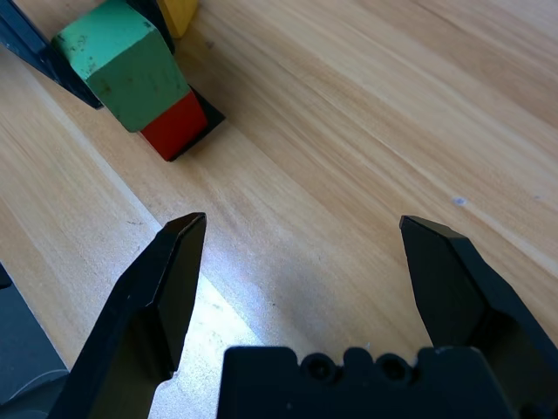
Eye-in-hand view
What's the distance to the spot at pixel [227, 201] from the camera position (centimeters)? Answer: 21.5 cm
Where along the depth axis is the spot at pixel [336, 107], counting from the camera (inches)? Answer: 9.1 in
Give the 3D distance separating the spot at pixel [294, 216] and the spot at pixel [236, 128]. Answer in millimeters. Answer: 74 mm
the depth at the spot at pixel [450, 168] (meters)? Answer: 0.206 m
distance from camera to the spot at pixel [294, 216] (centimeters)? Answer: 20.7 cm
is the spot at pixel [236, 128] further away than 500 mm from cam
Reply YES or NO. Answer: NO
